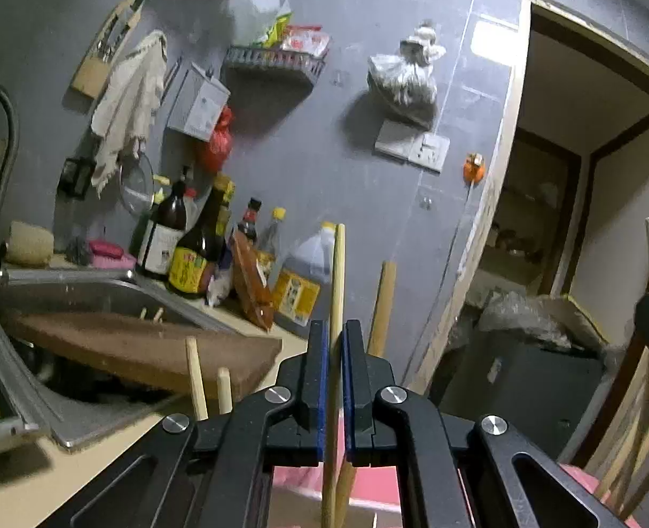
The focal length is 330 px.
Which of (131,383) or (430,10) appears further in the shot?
(430,10)

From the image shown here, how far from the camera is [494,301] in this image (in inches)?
52.20

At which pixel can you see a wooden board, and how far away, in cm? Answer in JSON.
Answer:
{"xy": [142, 351], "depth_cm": 30.8}

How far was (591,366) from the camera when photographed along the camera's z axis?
940mm

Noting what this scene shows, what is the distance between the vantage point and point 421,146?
2.371 ft

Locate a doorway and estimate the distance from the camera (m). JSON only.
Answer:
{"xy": [596, 206], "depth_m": 1.409}

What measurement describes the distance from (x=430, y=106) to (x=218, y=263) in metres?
0.60

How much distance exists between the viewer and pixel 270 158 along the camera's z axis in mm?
814

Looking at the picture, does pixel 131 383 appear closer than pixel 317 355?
No

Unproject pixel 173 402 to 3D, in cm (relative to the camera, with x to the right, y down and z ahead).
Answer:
(-16.1, 14.8, 30.2)

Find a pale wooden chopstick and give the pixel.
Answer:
(336, 271)

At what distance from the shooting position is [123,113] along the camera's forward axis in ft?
1.62

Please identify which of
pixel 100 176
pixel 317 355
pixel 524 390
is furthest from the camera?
pixel 524 390

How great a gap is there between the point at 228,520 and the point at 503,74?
3.208ft

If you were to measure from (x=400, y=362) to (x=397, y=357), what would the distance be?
1.5cm

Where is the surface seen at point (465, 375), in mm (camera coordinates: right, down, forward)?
(643, 518, 1350)

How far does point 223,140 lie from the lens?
781 millimetres

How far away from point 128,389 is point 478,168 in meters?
0.77

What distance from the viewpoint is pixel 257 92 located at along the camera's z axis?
826 mm

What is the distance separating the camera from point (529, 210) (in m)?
1.81

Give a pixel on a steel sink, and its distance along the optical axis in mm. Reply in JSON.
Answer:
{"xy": [115, 297], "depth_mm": 563}
